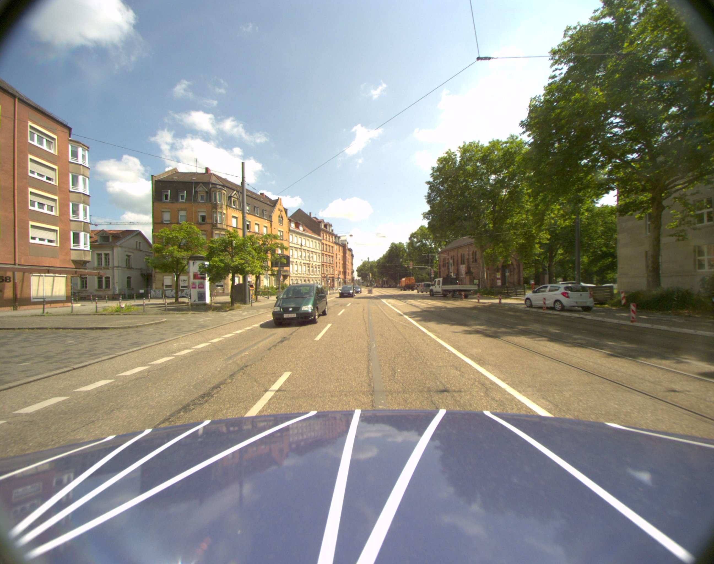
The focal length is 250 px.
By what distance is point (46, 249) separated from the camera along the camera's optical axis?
21.1 meters

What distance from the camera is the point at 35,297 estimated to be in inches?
801

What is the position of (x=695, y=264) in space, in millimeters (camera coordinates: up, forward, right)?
(1556, 19474, 26225)

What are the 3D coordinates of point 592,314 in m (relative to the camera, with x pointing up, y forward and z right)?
(-1.53, 12.89, 12.03)

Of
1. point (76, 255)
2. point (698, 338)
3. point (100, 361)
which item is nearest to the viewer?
point (100, 361)

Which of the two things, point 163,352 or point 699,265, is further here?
point 699,265

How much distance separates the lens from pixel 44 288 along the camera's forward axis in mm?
20932

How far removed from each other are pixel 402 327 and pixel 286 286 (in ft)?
118

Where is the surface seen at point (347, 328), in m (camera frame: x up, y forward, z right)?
(-1.68, 9.70, -0.41)

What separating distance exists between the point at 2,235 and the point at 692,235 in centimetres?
5193

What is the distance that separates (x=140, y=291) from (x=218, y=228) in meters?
15.4

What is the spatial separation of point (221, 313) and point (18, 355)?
944cm

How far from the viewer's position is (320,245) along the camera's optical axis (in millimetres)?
70883

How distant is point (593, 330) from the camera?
8.40 meters

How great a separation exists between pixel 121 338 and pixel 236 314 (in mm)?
6937

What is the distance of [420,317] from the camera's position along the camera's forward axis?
12.4 metres

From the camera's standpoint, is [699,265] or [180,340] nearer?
[180,340]

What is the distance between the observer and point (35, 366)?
6065mm

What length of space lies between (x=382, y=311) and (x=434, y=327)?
6.54m

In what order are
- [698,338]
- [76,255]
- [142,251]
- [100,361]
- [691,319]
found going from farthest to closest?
[142,251]
[76,255]
[691,319]
[698,338]
[100,361]

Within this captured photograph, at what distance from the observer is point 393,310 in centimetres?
1617

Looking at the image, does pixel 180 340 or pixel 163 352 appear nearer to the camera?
pixel 163 352

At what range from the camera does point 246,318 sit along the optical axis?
1429 cm
